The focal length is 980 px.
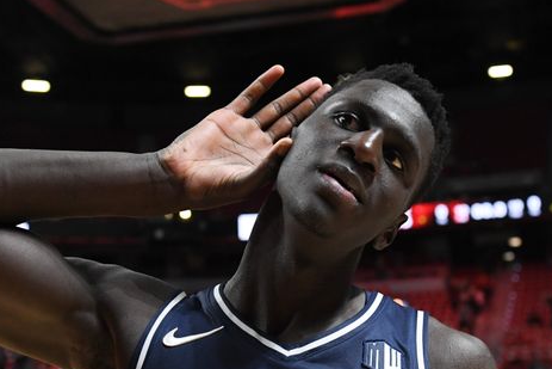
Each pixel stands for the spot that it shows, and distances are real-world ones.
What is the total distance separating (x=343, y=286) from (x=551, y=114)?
22.5m

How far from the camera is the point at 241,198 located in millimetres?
1753

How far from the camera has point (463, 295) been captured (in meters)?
20.8

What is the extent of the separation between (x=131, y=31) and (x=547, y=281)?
16.5 m

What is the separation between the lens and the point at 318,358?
166 cm

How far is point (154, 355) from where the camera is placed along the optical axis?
169 cm

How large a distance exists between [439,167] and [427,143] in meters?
0.17

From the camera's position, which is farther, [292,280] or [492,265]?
[492,265]

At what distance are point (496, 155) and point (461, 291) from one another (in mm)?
3919

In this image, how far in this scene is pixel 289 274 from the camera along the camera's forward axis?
1.76 m

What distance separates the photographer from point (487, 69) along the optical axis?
22.7 m

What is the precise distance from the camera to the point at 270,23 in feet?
22.4

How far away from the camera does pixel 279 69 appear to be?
1.87 meters

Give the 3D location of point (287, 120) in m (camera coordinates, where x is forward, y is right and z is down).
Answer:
(1.87, 0.02, -0.12)

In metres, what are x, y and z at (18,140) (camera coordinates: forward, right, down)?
(22.95, -5.96, -1.02)

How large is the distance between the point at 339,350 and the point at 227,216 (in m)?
21.2

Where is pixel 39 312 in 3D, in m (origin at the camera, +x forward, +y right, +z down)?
(1.71, -0.41, 0.22)

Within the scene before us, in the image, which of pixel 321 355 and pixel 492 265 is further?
pixel 492 265

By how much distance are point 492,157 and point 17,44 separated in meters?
11.1

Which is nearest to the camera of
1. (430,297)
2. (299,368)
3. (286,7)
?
(299,368)

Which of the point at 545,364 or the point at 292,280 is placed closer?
the point at 292,280

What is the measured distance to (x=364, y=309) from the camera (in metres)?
1.79

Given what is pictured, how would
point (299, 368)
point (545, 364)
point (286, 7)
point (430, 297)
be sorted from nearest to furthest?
point (299, 368) → point (286, 7) → point (545, 364) → point (430, 297)
